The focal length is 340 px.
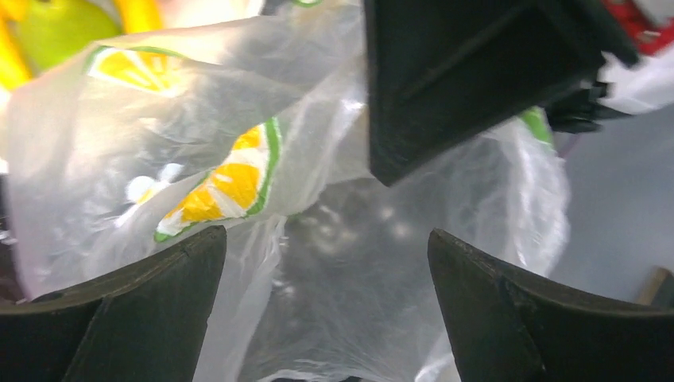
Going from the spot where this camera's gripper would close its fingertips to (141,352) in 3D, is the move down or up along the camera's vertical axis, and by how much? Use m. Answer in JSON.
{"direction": "down", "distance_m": 0.021}

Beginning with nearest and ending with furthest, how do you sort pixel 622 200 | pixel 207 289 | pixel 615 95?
pixel 207 289, pixel 615 95, pixel 622 200

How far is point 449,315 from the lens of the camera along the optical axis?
123mm

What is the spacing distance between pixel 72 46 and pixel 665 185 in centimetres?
79.5

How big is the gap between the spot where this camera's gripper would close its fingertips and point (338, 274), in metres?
0.279

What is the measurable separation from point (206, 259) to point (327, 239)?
28.1cm

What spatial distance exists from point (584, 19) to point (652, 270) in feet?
2.251

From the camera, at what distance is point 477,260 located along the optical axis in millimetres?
103

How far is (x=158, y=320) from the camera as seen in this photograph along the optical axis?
9.2 cm

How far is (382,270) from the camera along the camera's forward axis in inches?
16.59

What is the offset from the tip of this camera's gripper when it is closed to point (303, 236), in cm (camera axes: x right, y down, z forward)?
(-3.0, 3.2, 25.7)

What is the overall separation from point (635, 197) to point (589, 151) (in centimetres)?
12.2

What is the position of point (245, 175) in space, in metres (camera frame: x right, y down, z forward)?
(-0.029, -0.007, 0.119)

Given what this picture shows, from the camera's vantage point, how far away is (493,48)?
88 mm

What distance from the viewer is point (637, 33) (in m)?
0.067

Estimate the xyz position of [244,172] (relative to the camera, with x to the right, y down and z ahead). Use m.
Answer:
(-0.030, -0.008, 0.119)

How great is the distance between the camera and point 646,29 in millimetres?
67

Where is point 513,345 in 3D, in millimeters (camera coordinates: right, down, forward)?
(43, 36, 81)

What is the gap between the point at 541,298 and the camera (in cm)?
7.4

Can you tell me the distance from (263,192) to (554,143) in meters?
0.494

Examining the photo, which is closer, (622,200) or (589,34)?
(589,34)

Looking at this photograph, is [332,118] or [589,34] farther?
[332,118]

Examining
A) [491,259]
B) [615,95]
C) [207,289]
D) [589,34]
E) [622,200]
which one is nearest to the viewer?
[589,34]

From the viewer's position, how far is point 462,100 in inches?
4.03

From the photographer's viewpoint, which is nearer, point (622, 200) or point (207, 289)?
point (207, 289)

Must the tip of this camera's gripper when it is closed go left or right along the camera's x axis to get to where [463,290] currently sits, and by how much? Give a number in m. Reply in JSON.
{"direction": "right", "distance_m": 0.045}

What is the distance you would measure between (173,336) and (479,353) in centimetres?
9.0
